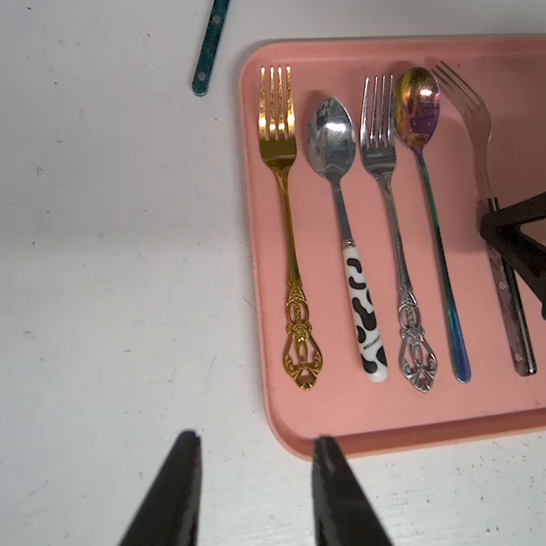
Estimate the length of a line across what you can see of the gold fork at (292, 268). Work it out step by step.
Real span ≈ 21.4 cm
Edges: (270, 67), (306, 390)
Span in the image = √((306 - 270)² + (390 - 67)²) = 325 px
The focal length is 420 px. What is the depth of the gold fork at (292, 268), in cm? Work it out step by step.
Distance from the camera = focal length · real span / span in the image = 420 · 21.4 / 325 = 27.7 cm
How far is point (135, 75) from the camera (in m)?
0.306
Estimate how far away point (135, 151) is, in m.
0.294
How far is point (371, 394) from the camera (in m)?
0.274
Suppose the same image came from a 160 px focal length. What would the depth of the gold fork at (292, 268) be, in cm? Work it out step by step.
Distance from the camera = focal length · real span / span in the image = 160 · 21.4 / 325 = 10.5 cm
